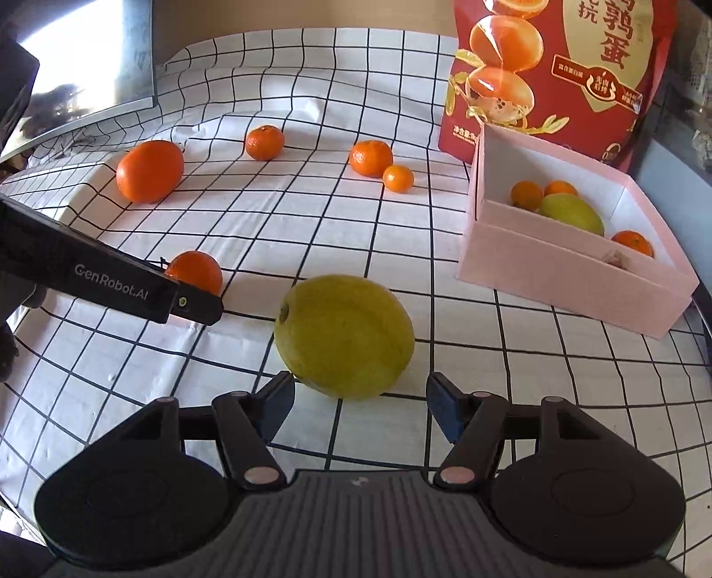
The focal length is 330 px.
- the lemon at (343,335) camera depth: 4.7 inches.
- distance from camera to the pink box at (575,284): 7.8 inches.
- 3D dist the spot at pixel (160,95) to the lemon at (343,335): 20.4 inches.
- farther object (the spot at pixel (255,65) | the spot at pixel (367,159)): The spot at pixel (255,65).
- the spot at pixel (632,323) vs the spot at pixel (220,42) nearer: The spot at pixel (632,323).
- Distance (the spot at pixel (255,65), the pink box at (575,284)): 19.6 inches.
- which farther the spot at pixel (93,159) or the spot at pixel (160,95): The spot at pixel (160,95).
